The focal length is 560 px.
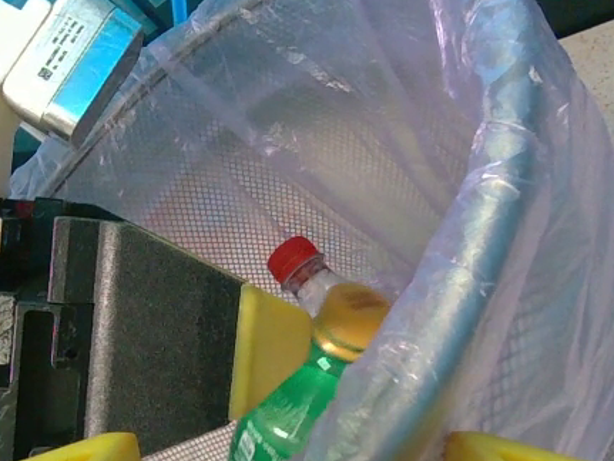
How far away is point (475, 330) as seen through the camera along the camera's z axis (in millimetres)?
82

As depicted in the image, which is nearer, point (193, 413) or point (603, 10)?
point (193, 413)

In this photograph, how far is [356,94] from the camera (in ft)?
0.78

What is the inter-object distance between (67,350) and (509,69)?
113 mm

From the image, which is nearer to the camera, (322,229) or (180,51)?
(180,51)

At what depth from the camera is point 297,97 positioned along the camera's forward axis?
0.26 m

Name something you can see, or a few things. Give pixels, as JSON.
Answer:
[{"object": "green bottle", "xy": [281, 434]}]

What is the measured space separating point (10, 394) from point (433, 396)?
3.97 inches

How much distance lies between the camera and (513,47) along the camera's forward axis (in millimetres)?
113

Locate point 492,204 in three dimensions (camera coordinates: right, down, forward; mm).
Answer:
(29, -4, 88)

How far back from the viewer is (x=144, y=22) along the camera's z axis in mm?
663

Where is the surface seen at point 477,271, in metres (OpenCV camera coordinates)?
(0.025, 0.006, 0.084)

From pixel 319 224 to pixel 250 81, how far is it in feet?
0.28

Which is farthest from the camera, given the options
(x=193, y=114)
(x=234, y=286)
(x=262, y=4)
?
(x=193, y=114)

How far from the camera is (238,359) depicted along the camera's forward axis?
13.6cm

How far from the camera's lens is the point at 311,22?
8.70 inches

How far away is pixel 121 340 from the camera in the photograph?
0.12m

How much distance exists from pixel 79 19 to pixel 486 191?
0.13 meters
